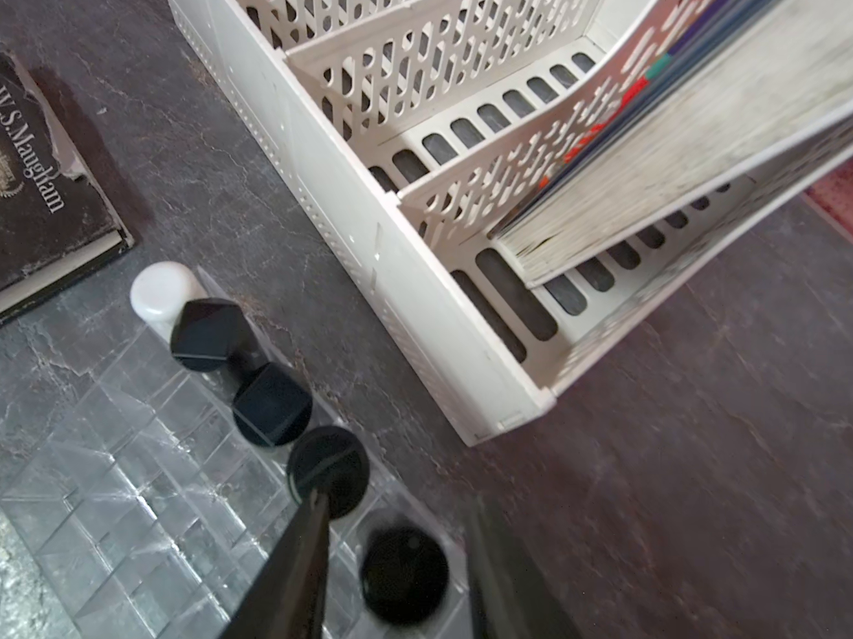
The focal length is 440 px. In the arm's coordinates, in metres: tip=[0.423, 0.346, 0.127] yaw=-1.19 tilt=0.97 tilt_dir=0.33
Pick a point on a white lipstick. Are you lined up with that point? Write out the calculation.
White lipstick: at (164, 292)
Where the gripper would land, going straight down: (372, 528)
Error right in the picture ≈ -0.066 m
Error up in the picture ≈ 0.055 m
Picture right, in the arm's axes = (cos(yaw), sin(yaw)) = (cos(-1.19), sin(-1.19)) = (0.372, -0.928)
Picture up, in the arm's axes = (-sin(yaw), cos(yaw)) = (0.928, 0.372)
Move = error right * picture right + error up * picture up = -0.066 * (0.372, -0.928) + 0.055 * (0.928, 0.372) = (0.026, 0.082) m
Goal = tip + move = (0.423, 0.346) + (0.026, 0.082) = (0.449, 0.428) m
Distance to move = sqrt(0.026^2 + 0.082^2) = 0.086 m
Lined up (within 0.02 m)? 0.086 >= 0.02, so no
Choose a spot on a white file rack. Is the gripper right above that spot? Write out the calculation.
White file rack: at (383, 270)
Where the gripper would land, going straight down: (372, 528)
Error right in the picture ≈ -0.001 m
Error up in the picture ≈ 0.090 m
Picture right, in the arm's axes = (cos(yaw), sin(yaw)) = (cos(-1.19), sin(-1.19)) = (0.372, -0.928)
Picture up, in the arm's axes = (-sin(yaw), cos(yaw)) = (0.928, 0.372)
Move = error right * picture right + error up * picture up = -0.001 * (0.372, -0.928) + 0.090 * (0.928, 0.372) = (0.083, 0.034) m
Goal = tip + move = (0.423, 0.346) + (0.083, 0.034) = (0.506, 0.380) m
Distance to move = sqrt(0.083^2 + 0.034^2) = 0.090 m
Lined up (within 0.02 m)? 0.090 >= 0.02, so no
